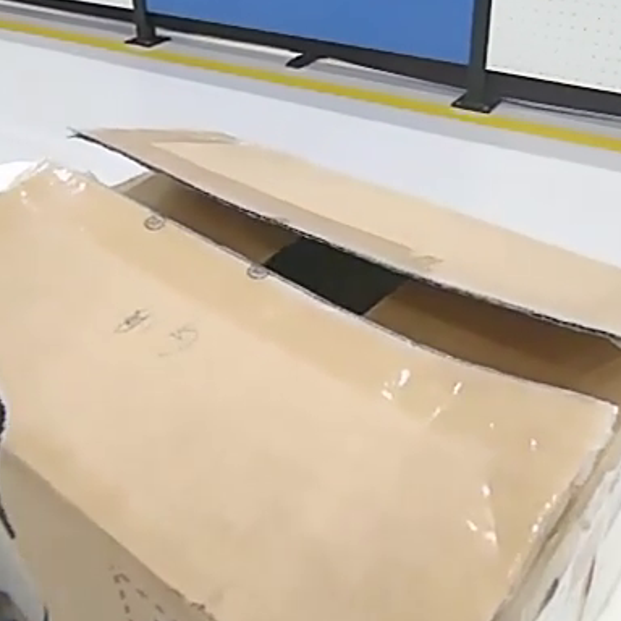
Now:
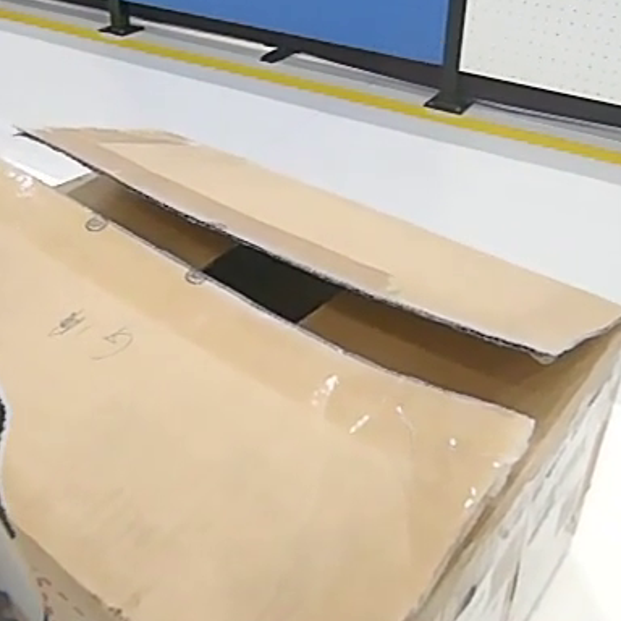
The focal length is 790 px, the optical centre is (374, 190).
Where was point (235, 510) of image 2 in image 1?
[314, 503]
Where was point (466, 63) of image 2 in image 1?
[493, 62]
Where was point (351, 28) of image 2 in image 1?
[376, 31]
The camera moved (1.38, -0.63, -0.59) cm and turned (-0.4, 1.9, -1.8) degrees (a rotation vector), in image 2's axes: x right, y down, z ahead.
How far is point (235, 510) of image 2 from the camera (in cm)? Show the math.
In image 1: (314, 503)
Lens distortion: small
With the camera's turn undone = (314, 503) rotated by (0.4, -1.9, 1.8) degrees = (278, 495)
Parallax in x = 278 − 235 = 43 px
Pixels from centre = 278 − 374 = -96 px
Depth = (focal length × move right − pixels from centre × move ahead) / parallax = (790 × 1.38 − (-96) × (-0.59)) / 43 = (1090.2 − 56.64) / 43 = 1033.56 / 43 = 24.0 cm
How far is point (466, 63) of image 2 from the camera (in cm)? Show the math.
In image 1: (493, 62)
Lens distortion: small
With the camera's turn undone = (493, 62) rotated by (0.4, -1.9, 1.8) degrees = (470, 60)
Parallax in x = 470 − 466 = 4 px, too small to triangulate
Depth ≈ 263.3 cm
